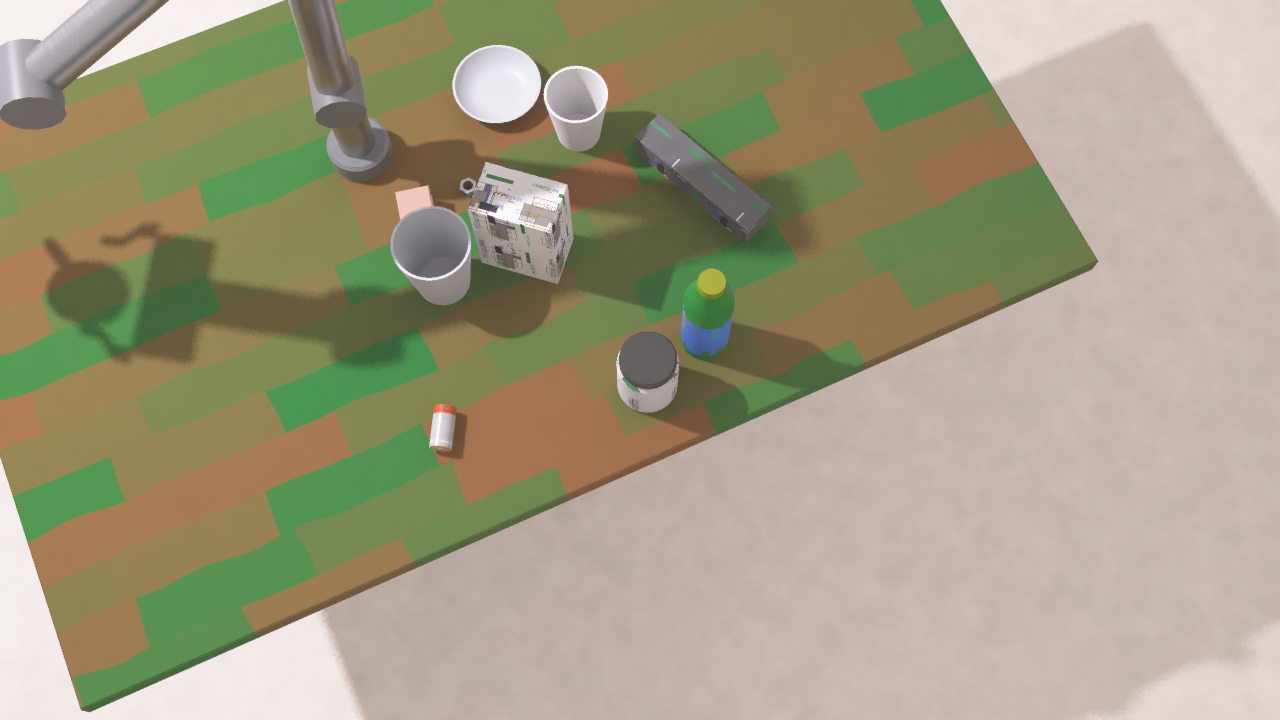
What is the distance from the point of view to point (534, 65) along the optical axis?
1763 mm

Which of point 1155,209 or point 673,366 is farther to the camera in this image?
point 1155,209

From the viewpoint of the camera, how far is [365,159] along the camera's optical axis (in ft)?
5.602

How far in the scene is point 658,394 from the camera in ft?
5.170

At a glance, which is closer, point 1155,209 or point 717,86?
point 717,86

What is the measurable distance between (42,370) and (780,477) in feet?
4.059

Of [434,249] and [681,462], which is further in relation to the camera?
[681,462]

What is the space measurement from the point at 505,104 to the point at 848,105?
1.417 ft

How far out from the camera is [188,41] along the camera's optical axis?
5.905 feet

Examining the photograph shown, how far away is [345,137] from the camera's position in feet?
5.440

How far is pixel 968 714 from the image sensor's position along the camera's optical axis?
2302mm

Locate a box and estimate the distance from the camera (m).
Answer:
(702, 178), 1.698 m

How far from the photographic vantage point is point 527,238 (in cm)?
158.5

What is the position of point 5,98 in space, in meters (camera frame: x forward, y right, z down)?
(1.297, -0.585, -0.241)

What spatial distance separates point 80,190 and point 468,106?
48.8 cm

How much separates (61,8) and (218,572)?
5.276 ft

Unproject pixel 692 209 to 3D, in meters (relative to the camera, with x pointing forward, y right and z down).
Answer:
(1.725, 0.064, -0.185)

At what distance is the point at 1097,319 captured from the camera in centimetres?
252.5

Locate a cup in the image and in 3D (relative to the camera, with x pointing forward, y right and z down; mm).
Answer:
[434, 253], at (1688, -247, -128)
